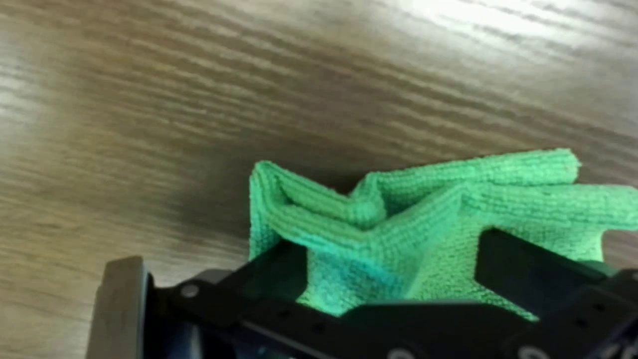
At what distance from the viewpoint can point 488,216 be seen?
0.434ft

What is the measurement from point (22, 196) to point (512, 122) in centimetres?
17.2

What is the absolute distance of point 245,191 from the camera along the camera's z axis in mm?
131

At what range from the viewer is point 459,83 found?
12.3 centimetres

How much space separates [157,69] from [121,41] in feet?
0.04

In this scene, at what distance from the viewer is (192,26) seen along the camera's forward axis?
0.12 metres

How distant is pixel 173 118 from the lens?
122mm

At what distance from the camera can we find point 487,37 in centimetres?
12.0

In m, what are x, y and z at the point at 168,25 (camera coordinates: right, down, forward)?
(-0.047, -0.048, 0.114)

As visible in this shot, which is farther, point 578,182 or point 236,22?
point 578,182

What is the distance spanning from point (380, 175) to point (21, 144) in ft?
0.40

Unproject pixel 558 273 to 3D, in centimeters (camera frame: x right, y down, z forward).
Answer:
(6.4, 2.5, 9.7)

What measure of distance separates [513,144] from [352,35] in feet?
0.23

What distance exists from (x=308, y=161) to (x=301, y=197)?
0.047ft

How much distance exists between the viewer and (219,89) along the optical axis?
12.0cm

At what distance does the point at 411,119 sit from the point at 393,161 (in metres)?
0.02

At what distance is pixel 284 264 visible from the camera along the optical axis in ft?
0.39

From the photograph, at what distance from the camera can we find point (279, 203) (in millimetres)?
124

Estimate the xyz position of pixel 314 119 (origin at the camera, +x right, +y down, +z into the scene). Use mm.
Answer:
(-2, -21, 125)
